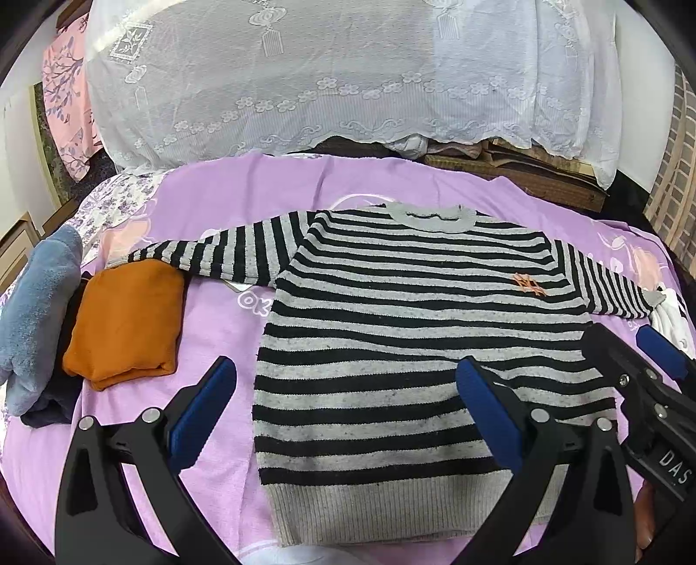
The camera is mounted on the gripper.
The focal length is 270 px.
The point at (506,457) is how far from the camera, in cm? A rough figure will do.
~6 centimeters.

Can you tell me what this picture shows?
A black and grey striped sweater is spread out on a bed with a purple cover, with folded clothes to its left and black gripper jaws with blue pads in the foreground.

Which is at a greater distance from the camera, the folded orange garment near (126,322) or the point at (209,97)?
The point at (209,97).

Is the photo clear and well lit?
Yes, it is brightly lit and mostly sharp.

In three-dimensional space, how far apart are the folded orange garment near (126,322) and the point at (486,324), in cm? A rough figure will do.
~37 centimeters.

